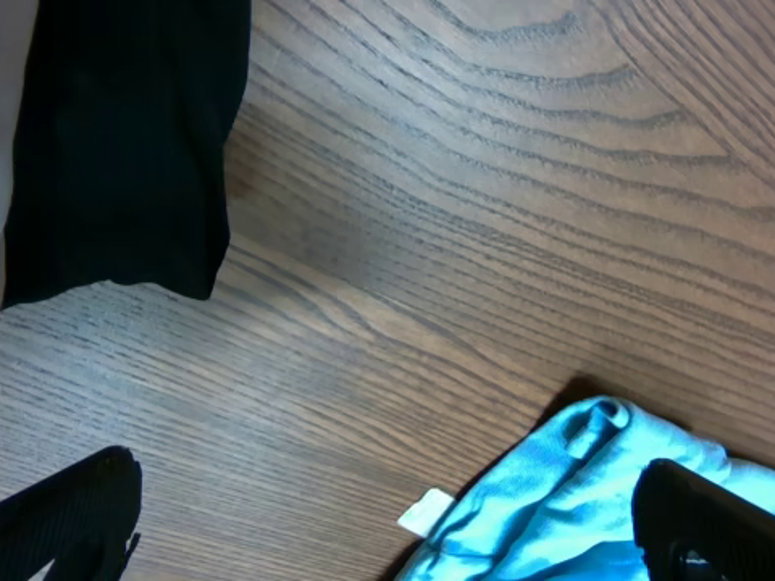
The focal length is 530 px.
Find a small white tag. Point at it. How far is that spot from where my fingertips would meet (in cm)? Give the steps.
Where the fingertips would meet: at (385, 477), depth ≈ 9.5 cm
Small white tag: at (418, 518), depth ≈ 25.6 cm
Ahead = object depth − fingertip depth = 25.6 − 9.5 = 16.1 cm
Right of the fingertips ≈ 1.5 cm
Down from the fingertips ≈ 7.8 cm
Distance = √(ahead² + right² + down²) = √(16.1² + 1.5² + 7.8²) = 18.0 cm
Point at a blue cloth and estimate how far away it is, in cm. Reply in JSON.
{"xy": [538, 525], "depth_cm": 25.2}
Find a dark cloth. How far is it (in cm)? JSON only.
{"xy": [136, 62], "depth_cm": 10.2}
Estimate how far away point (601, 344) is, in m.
0.239
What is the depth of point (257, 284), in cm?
19.2
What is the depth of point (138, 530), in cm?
22.3
